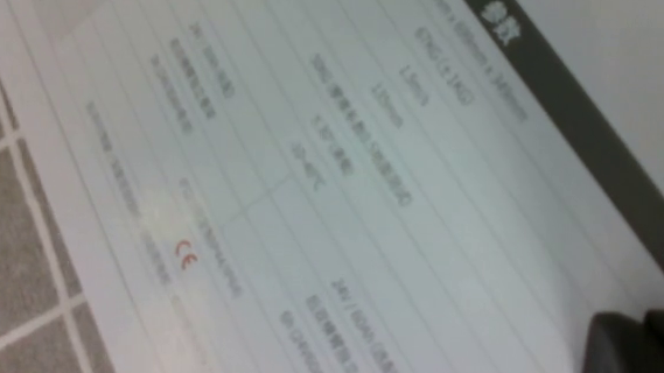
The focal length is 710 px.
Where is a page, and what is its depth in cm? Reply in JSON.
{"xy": [347, 234], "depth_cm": 12.9}
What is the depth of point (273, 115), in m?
0.134
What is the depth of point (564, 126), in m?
0.118
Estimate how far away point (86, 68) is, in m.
0.147
